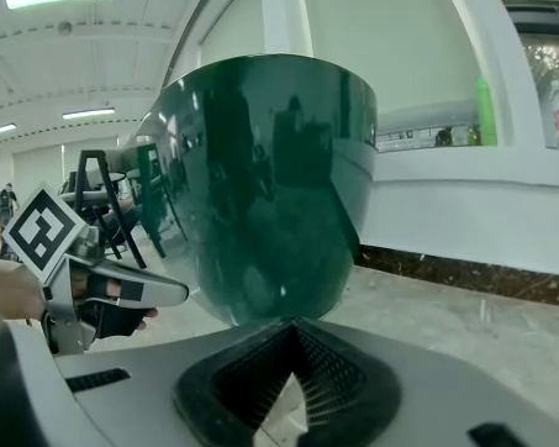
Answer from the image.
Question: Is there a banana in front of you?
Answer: No, there isn't.

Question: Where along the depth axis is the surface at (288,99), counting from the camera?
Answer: Roughly 22.8 cm from the viewpoint.

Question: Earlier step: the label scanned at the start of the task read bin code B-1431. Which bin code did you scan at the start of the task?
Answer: B-1431

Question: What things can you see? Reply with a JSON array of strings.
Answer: ["shiny green container", "hand-held gripper with a black-and-white marker", "person's hand", "windows", "ceiling lights", "black frame"]

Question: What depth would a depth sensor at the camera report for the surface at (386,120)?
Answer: Roughly 66.6 cm from the viewpoint.

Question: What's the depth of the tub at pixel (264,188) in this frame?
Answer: Roughly 27.3 cm.

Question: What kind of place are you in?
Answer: You are in a bright indoor room with white walls, windows and ceiling lights.

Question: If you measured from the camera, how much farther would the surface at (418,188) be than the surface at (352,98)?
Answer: 22.0 cm more distance.

